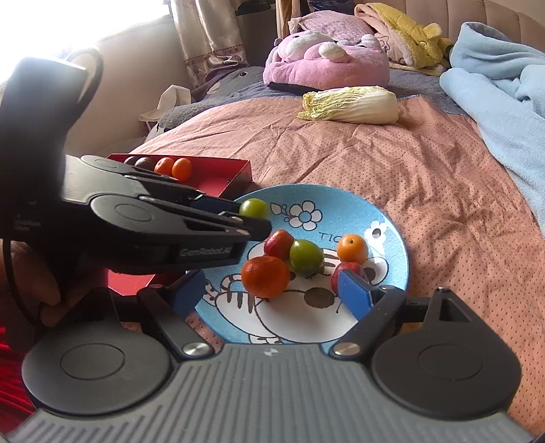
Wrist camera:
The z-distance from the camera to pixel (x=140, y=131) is 131.7 cm.
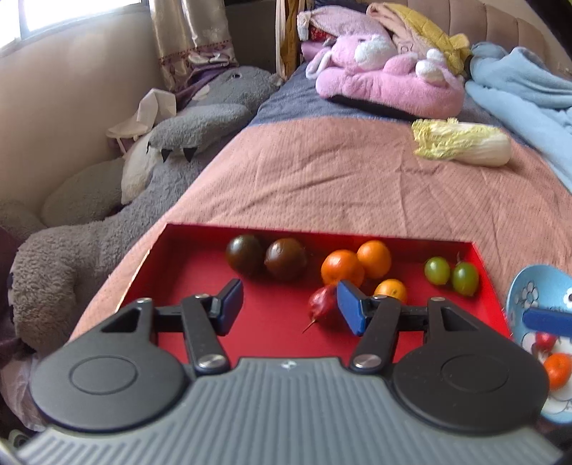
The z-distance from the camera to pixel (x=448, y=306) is 8.4 cm.
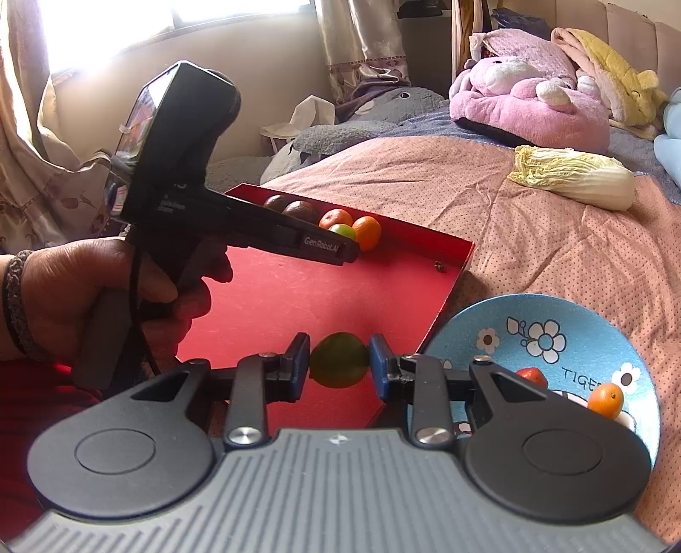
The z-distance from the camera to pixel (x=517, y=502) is 3.4 cm.
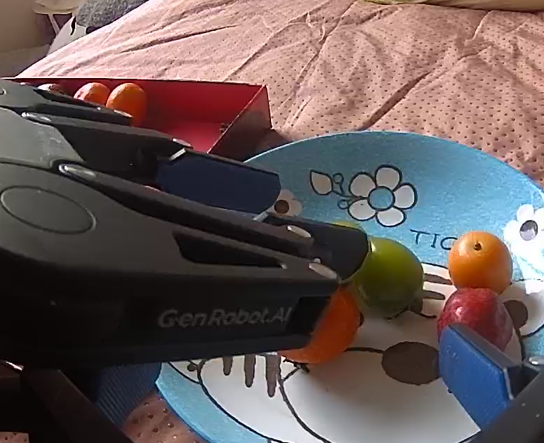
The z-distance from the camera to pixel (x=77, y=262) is 7.6 cm.
